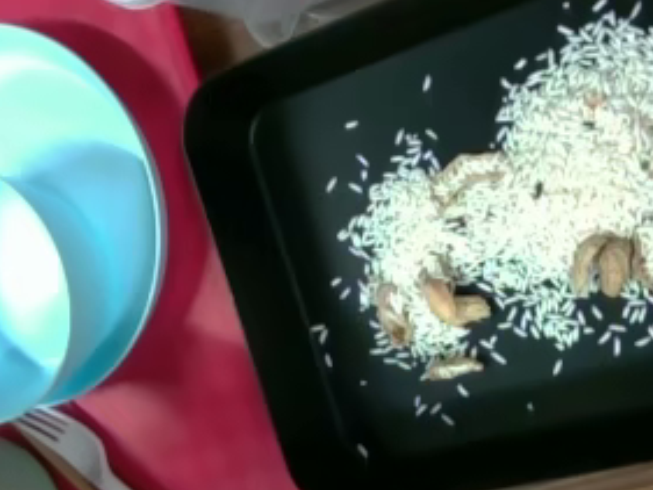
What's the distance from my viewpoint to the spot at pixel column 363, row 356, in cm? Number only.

33.3

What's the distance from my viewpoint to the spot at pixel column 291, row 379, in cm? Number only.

32.5

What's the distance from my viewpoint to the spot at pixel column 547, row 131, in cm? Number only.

29.0

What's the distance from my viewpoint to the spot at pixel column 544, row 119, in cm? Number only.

29.1

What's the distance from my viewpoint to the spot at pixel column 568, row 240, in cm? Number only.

28.8

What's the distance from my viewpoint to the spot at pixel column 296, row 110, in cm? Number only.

33.3

